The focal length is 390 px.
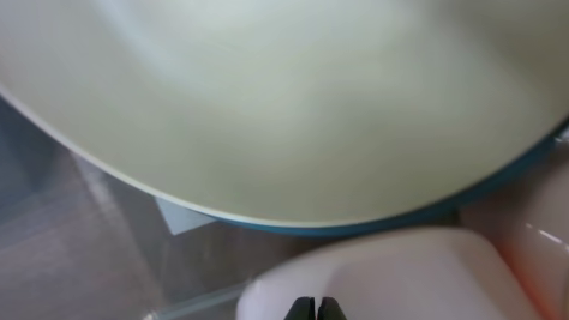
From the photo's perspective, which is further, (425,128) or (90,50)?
(425,128)

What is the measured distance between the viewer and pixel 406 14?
0.148 m

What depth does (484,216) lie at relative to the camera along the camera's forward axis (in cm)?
15.9

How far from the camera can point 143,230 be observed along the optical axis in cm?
18.6

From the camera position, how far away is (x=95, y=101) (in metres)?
0.117

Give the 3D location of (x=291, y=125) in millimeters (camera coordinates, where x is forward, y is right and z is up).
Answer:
(148, 3, 13)

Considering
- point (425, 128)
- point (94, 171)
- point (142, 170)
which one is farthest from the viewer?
point (94, 171)

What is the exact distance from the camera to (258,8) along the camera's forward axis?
0.480ft

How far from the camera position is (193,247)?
19.1cm

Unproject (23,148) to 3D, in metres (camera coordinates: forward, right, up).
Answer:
(0.173, -0.109, 0.005)

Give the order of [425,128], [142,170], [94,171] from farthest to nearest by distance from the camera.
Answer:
[94,171] > [425,128] > [142,170]

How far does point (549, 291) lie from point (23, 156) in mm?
207

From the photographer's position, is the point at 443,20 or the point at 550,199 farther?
the point at 443,20

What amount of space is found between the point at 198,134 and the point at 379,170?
0.212ft

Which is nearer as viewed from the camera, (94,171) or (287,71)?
(287,71)

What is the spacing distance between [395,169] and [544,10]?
0.075 m

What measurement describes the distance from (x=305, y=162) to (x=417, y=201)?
0.042m

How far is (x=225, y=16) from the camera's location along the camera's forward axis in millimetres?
145

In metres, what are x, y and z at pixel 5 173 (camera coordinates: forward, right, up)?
(0.175, -0.118, -0.006)

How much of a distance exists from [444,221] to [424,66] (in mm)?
84

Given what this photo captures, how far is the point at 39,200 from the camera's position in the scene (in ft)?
0.589

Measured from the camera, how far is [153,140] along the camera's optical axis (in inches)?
4.90

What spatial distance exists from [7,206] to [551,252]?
0.214 m
